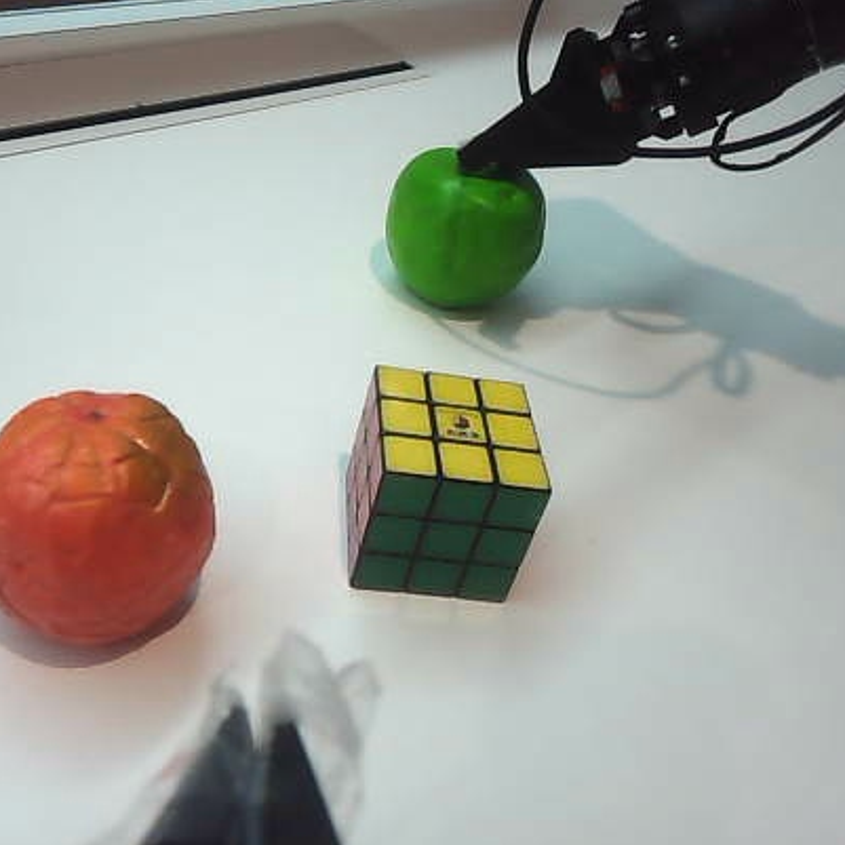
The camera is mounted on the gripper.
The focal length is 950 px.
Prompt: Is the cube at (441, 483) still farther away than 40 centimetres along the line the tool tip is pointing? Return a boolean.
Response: False

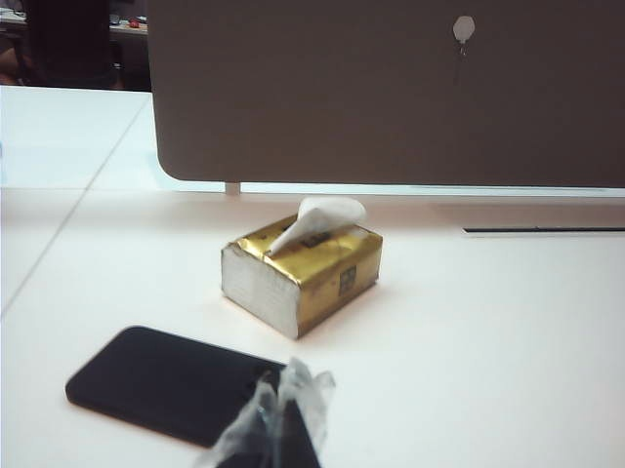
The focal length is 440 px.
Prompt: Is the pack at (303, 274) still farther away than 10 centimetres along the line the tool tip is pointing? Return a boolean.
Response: True

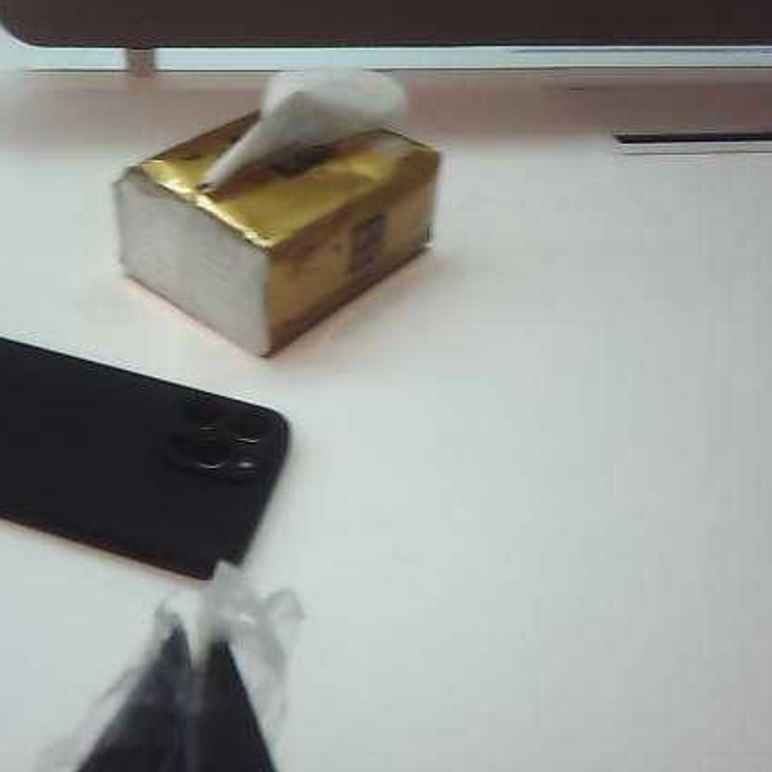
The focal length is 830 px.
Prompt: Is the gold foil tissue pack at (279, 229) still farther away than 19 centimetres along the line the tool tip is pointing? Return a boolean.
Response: True

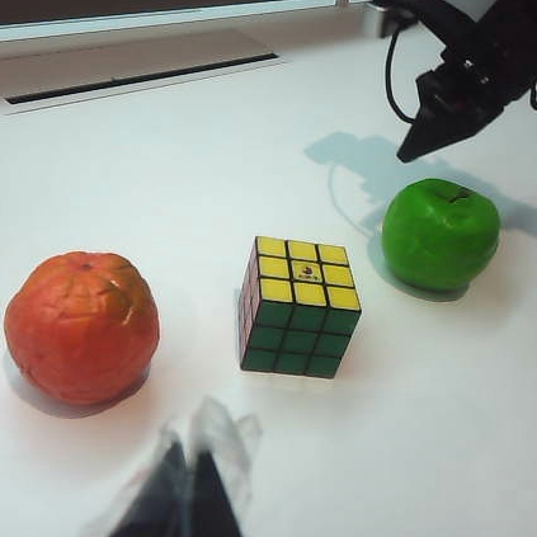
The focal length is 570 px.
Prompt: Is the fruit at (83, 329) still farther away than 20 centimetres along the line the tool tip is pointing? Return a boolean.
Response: False

